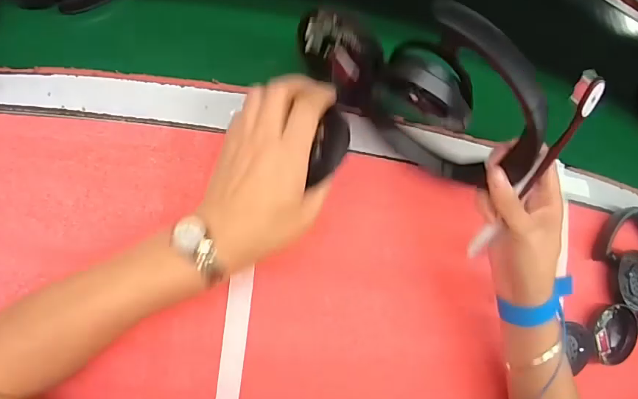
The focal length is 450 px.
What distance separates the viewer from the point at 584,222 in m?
0.482

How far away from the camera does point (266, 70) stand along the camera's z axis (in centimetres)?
48.6

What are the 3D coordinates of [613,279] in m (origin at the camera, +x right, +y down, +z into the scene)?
(0.382, 0.091, 0.482)

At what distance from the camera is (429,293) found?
41.4 centimetres

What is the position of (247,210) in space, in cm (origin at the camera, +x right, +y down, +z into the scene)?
(-4.7, 0.7, 29.3)

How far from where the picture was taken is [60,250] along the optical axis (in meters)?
0.326

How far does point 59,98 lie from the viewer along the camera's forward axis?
0.351m

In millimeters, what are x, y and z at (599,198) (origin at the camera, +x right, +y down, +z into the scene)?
(364, -8, 499)

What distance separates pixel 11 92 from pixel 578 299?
2.096ft

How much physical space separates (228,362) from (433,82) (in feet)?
0.879

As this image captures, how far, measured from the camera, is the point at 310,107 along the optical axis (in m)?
0.298

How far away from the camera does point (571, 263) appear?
0.468m

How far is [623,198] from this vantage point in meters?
0.512

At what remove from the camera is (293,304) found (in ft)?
1.231
